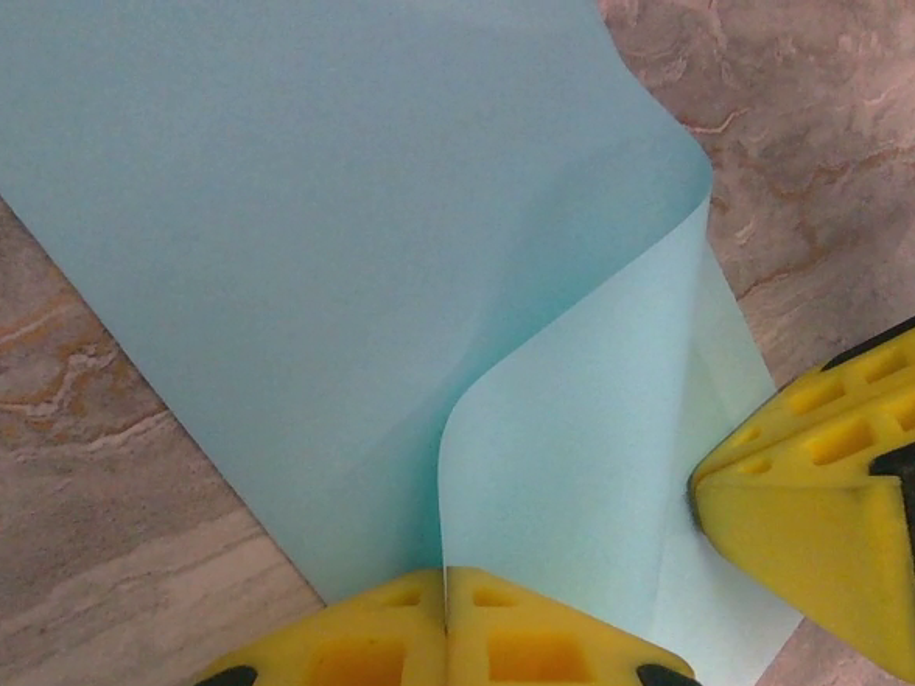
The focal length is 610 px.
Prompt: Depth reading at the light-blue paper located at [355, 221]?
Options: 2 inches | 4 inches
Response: 4 inches

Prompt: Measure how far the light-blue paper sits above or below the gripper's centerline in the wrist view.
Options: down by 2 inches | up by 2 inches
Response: up by 2 inches

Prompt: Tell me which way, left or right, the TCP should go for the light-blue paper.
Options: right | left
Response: left

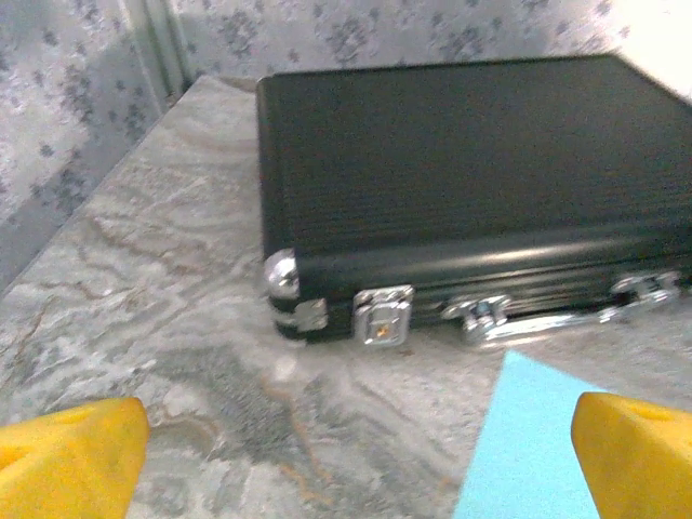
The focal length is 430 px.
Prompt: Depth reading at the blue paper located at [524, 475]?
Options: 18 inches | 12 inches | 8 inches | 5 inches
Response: 8 inches

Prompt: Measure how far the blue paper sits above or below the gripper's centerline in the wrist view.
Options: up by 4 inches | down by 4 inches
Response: down by 4 inches

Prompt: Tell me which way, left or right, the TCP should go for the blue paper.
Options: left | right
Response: right

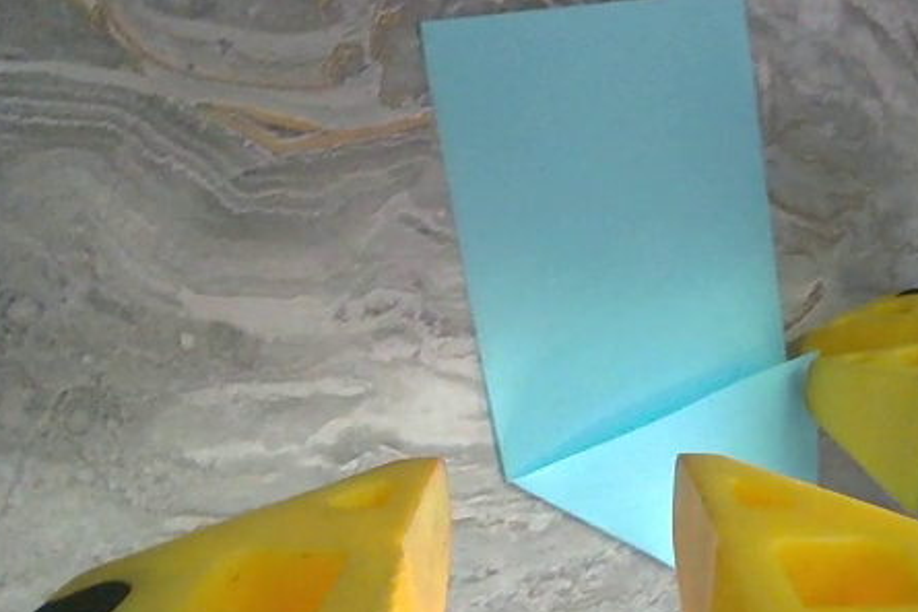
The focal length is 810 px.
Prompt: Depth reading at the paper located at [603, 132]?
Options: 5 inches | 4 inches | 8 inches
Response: 8 inches

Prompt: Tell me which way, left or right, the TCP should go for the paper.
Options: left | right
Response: right

